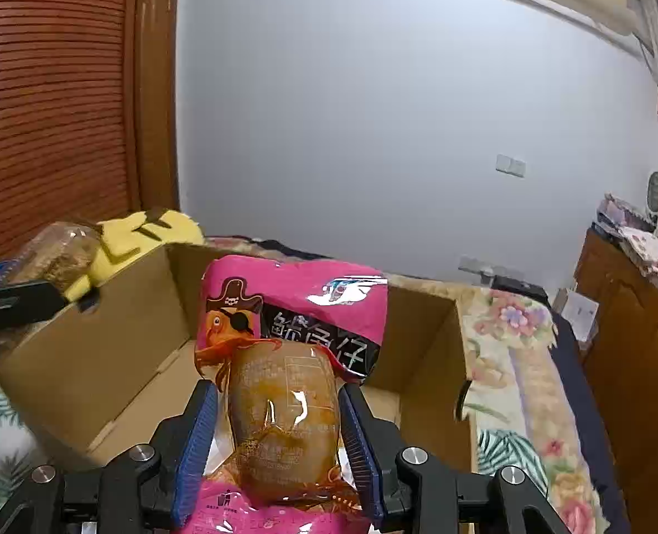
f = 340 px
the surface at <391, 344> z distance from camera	0.33 metres
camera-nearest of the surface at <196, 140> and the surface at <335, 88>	the surface at <335, 88>
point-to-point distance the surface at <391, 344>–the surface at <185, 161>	2.09 metres
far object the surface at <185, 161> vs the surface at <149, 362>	the surface at <185, 161>
